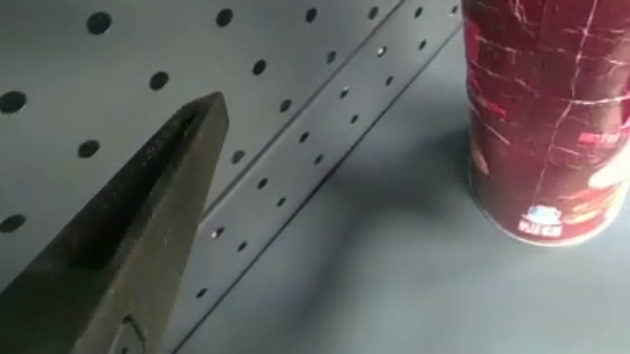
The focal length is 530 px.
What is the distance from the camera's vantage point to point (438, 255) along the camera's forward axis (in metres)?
0.220

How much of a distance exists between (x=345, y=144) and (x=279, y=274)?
6.4 centimetres

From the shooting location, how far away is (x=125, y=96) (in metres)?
0.141

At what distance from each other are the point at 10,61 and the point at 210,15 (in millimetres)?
49

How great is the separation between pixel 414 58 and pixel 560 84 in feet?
0.440

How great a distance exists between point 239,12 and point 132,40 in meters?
0.032

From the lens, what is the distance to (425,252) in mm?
222

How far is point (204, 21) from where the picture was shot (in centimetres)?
14.4

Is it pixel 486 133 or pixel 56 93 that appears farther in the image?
pixel 486 133

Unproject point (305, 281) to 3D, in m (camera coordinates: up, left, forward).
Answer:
(-0.044, 0.003, 0.231)

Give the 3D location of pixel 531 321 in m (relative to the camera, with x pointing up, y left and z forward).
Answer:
(-0.057, -0.086, 0.200)

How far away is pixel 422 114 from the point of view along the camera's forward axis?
0.806 ft

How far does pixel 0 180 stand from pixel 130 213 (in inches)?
2.16

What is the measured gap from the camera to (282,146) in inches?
8.06

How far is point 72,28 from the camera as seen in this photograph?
0.120 meters

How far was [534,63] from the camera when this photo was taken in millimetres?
113

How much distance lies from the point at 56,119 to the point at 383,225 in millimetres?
139

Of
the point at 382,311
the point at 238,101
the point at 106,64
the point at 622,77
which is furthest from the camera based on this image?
the point at 382,311

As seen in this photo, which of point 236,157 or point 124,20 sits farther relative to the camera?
point 236,157

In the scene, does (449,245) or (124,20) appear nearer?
(124,20)

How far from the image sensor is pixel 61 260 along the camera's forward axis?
8.3 centimetres

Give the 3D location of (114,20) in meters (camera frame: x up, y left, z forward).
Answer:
(0.036, 0.045, 0.126)

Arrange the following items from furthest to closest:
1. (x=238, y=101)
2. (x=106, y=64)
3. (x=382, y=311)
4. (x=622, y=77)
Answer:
(x=382, y=311) > (x=238, y=101) > (x=106, y=64) > (x=622, y=77)
